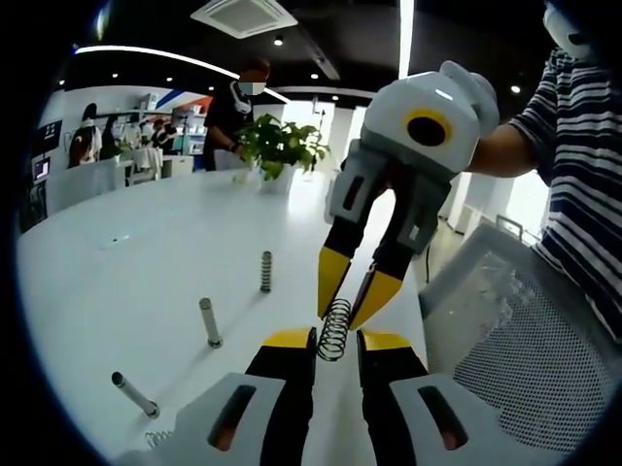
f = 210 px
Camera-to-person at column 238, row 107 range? 43.1 inches
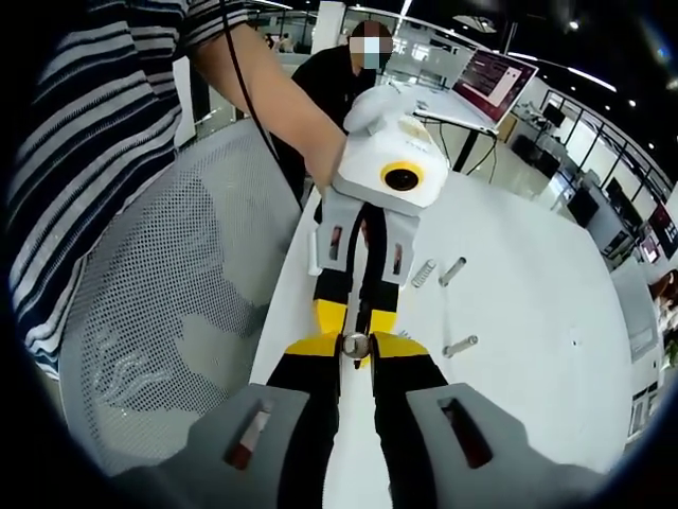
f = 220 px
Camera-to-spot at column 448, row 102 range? 22.8 inches
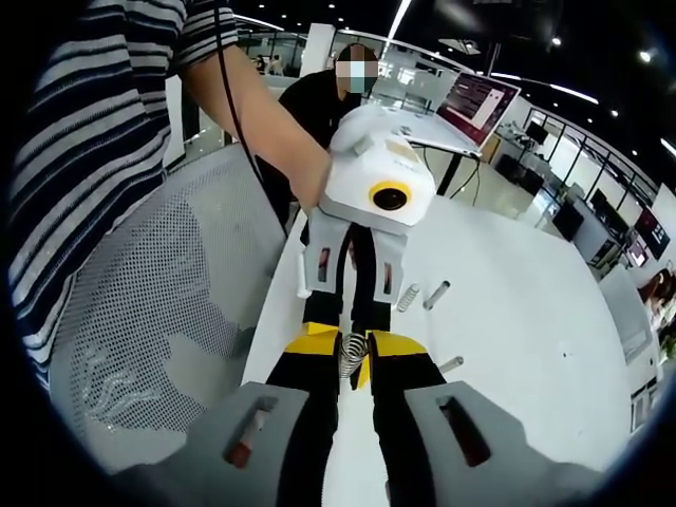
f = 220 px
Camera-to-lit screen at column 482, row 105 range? 20.2 inches
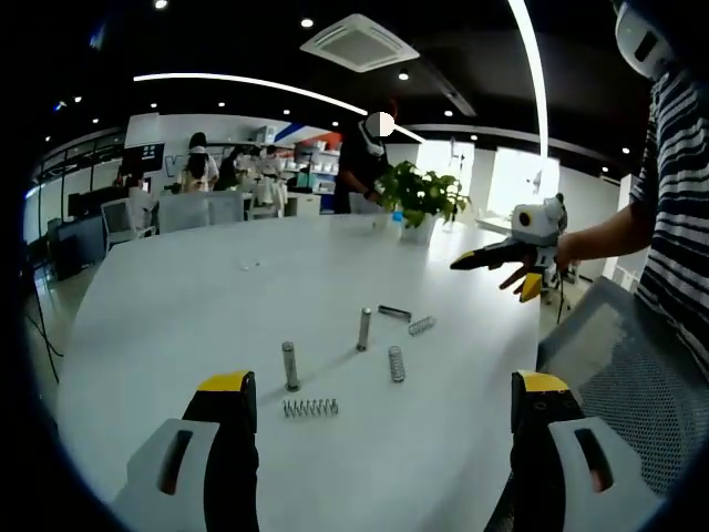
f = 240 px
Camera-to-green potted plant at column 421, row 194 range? 34.2 inches
